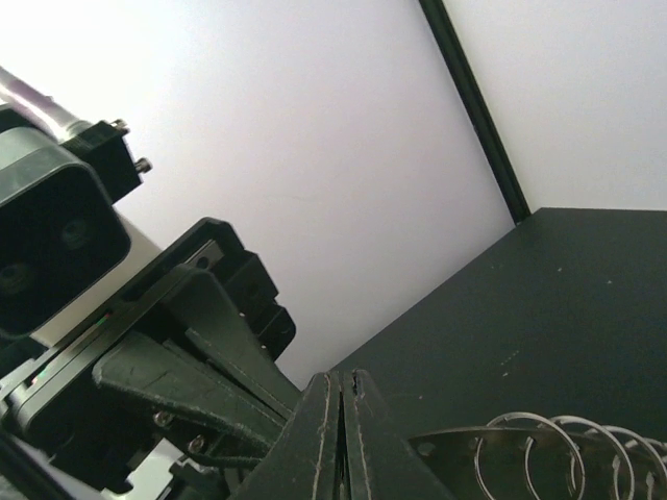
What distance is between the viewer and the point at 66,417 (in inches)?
4.89

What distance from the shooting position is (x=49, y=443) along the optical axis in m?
0.122

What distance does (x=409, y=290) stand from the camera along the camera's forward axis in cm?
84.3

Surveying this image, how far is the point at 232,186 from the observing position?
695 millimetres

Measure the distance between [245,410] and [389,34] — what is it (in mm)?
793

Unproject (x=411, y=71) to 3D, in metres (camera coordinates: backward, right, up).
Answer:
(-0.780, 0.157, 0.346)

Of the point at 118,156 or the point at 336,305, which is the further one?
the point at 336,305

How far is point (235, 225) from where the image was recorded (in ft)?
2.312

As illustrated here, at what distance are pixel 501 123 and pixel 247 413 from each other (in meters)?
0.843

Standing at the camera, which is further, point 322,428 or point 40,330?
point 40,330

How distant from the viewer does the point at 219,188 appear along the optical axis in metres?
0.687

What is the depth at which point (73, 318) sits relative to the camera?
147mm

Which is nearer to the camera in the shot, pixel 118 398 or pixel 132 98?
pixel 118 398

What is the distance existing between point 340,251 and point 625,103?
502mm

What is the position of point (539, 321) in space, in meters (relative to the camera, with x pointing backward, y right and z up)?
(-0.565, 0.293, -0.098)

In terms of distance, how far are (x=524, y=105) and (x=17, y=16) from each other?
0.812 m

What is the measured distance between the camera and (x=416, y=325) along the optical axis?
2.356 feet

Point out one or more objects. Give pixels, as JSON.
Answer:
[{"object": "keyring", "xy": [576, 466]}]
